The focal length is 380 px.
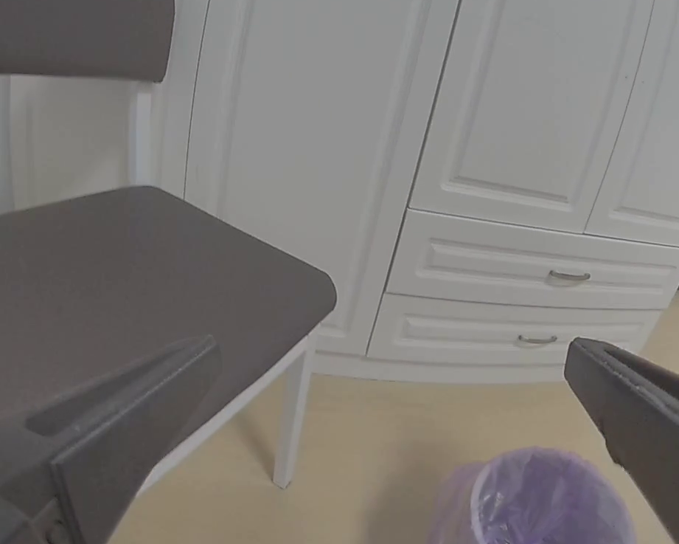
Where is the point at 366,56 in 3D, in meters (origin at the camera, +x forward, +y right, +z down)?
(0.539, 0.038, -0.337)

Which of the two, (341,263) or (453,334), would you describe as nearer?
(341,263)

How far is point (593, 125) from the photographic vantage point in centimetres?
59.7

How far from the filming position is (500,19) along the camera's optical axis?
499 mm

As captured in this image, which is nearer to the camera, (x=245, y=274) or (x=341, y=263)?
(x=245, y=274)

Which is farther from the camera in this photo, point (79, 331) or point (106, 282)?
point (106, 282)

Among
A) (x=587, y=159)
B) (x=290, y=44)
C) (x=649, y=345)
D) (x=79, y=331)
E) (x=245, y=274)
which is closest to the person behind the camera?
(x=79, y=331)

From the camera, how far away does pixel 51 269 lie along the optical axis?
0.349 metres

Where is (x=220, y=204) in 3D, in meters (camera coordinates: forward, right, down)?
(0.682, -0.218, -0.114)

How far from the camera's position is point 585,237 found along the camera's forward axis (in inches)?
28.34

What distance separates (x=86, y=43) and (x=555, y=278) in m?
0.935

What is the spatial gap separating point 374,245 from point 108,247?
0.457m

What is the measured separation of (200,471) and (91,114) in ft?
2.130

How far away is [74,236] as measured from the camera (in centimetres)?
40.3

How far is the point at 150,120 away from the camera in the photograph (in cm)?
54.5

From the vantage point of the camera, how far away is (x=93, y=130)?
60.6 cm

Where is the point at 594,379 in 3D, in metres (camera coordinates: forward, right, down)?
(0.080, 0.058, 0.029)

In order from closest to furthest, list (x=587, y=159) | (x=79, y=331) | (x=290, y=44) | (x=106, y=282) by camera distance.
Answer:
1. (x=79, y=331)
2. (x=106, y=282)
3. (x=290, y=44)
4. (x=587, y=159)

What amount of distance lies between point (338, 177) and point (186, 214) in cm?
26.6

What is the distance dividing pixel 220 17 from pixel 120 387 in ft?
2.017

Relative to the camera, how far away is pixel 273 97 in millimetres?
577

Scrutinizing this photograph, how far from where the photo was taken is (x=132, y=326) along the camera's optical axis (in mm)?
324

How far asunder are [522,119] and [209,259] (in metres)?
0.558
